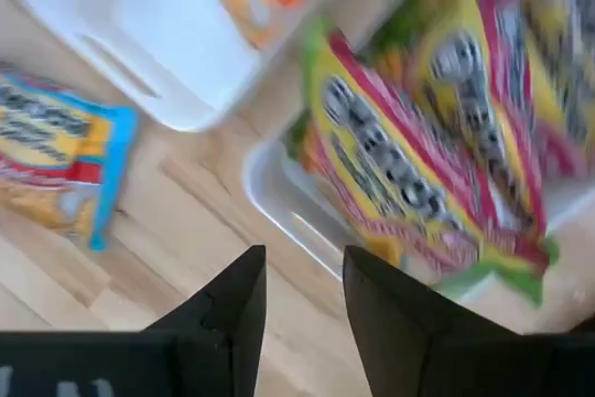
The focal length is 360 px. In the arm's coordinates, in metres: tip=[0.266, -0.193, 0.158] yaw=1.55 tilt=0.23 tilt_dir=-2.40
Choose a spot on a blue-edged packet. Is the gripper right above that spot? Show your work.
Blue-edged packet: at (41, 140)
Where the gripper would land: (320, 184)
Error right in the picture ≈ -0.202 m
Error up in the picture ≈ 0.033 m
Picture right, in the arm's axes = (cos(yaw), sin(yaw)) = (cos(1.55), sin(1.55)) = (0.021, 1.000)
Picture up, in the arm's axes = (-sin(yaw), cos(yaw)) = (-1.000, 0.021)
Move = error right × picture right + error up × picture up = -0.202 × (0.021, 1.000) + 0.033 × (-1.000, 0.021) = (-0.037, -0.201) m
Goal = tip + move = (0.266, -0.193) + (-0.037, -0.201) = (0.229, -0.394) m
Distance to move = √((-0.037)² + (-0.201)²) = 0.204 m
Lined up (within 0.02 m)? 0.204 ≥ 0.02, so no
